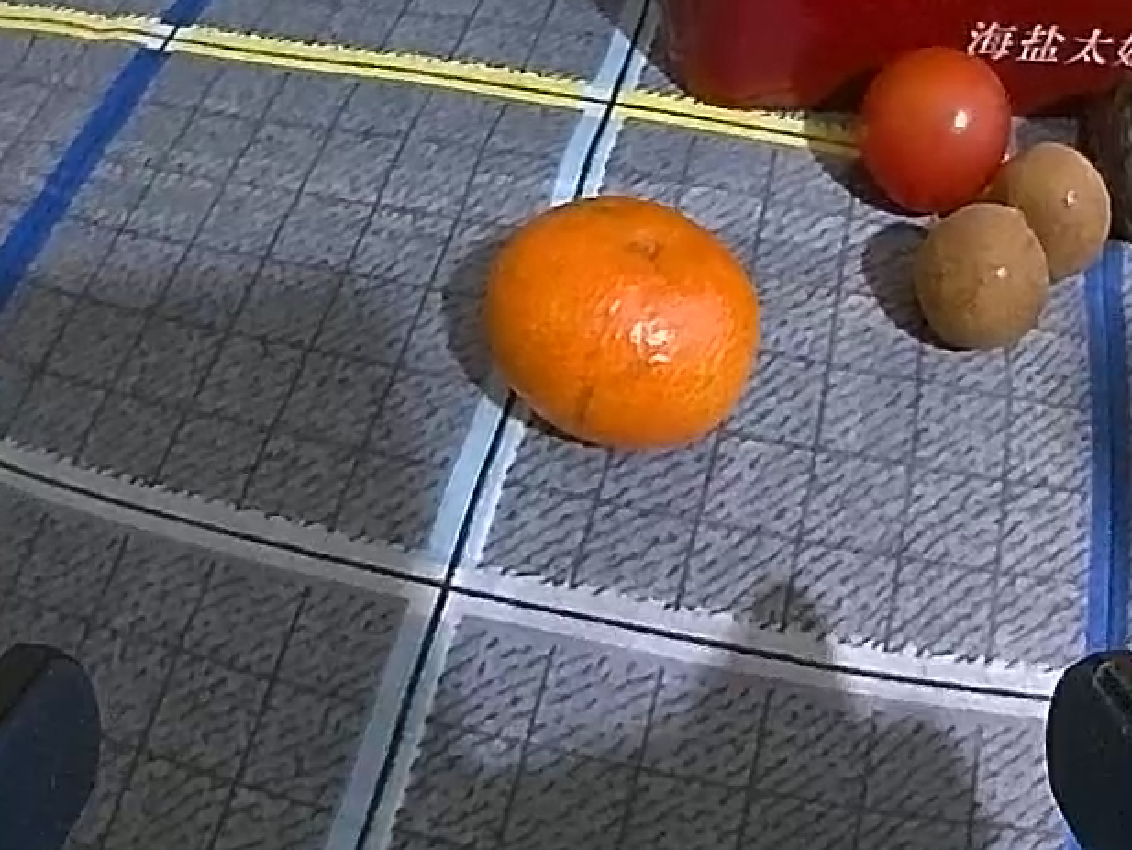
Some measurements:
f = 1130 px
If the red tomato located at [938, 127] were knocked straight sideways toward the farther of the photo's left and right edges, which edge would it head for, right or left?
Left.
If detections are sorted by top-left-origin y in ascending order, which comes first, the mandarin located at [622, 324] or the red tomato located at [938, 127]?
The red tomato.
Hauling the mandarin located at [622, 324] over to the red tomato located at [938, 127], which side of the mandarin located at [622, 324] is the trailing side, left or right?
Left.
